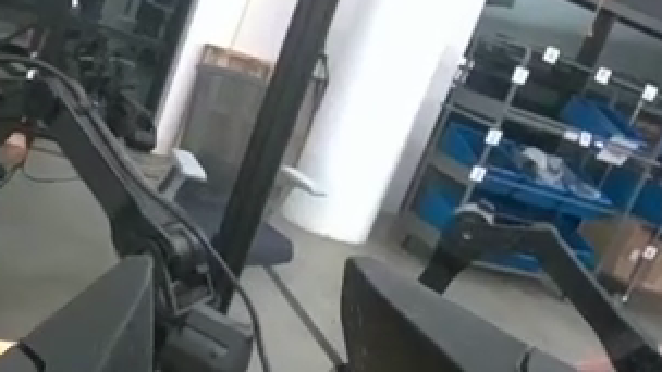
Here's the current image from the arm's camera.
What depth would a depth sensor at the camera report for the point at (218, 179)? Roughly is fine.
about 2.9 meters

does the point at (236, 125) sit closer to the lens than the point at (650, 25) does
yes

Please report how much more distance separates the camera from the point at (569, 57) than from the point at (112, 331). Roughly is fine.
about 5.4 meters

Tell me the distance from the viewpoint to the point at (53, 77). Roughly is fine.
about 0.7 meters

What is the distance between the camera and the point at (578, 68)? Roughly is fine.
about 5.3 meters

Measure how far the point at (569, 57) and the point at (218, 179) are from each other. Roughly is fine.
about 3.5 meters

